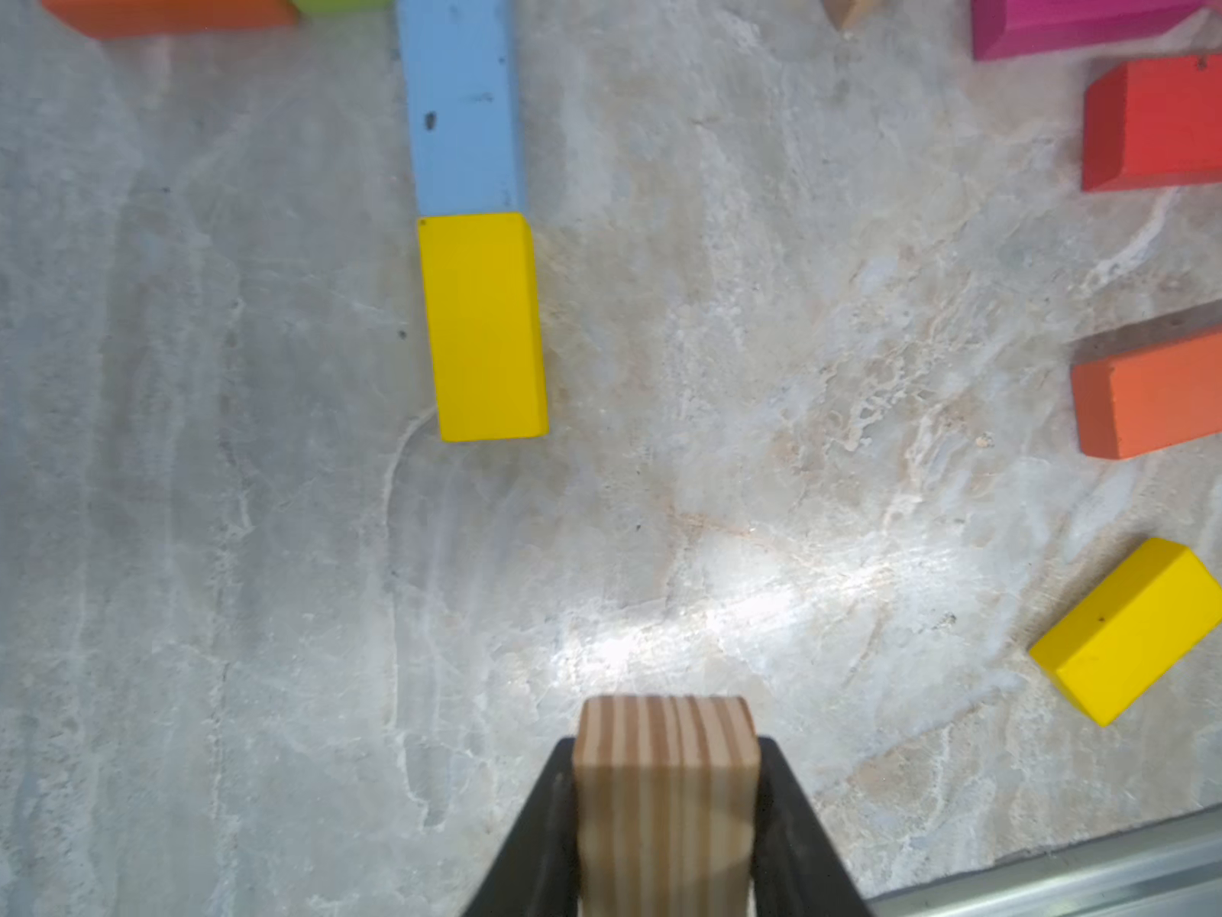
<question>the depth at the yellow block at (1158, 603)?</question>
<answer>17 cm</answer>
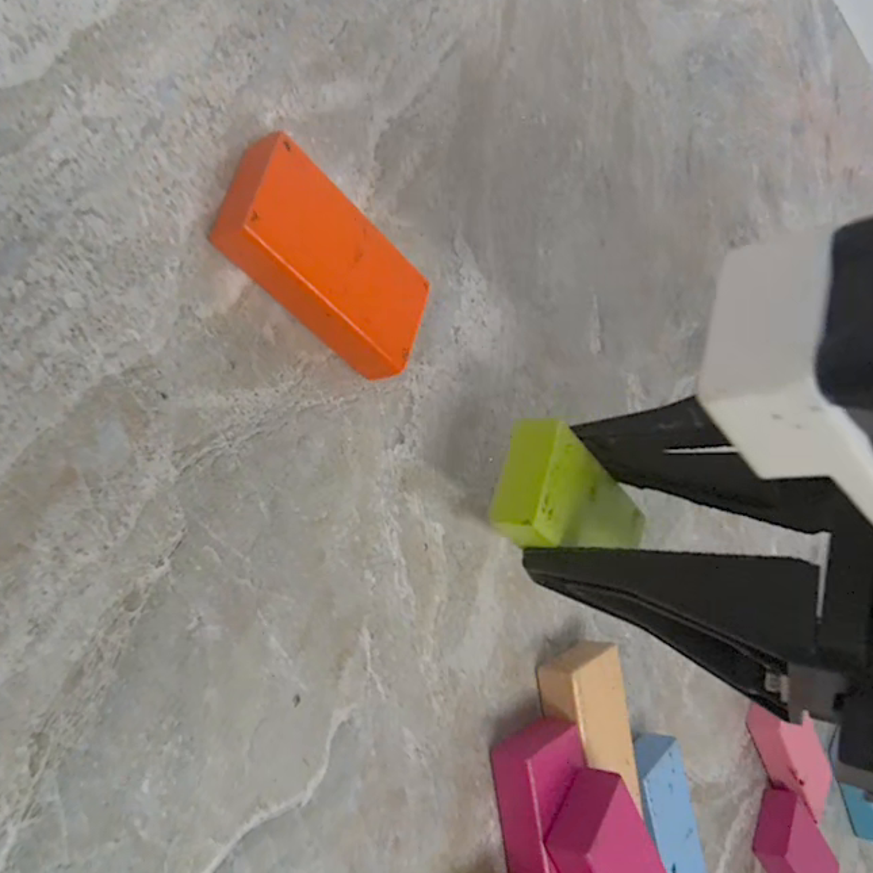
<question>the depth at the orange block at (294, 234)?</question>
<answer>22 cm</answer>
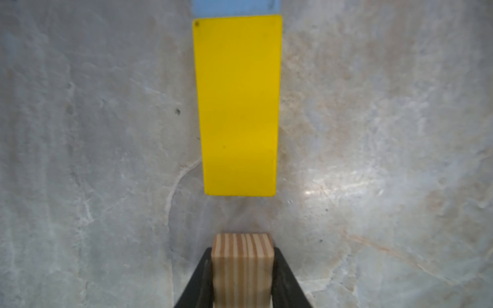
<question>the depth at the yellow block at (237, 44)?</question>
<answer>6 cm</answer>
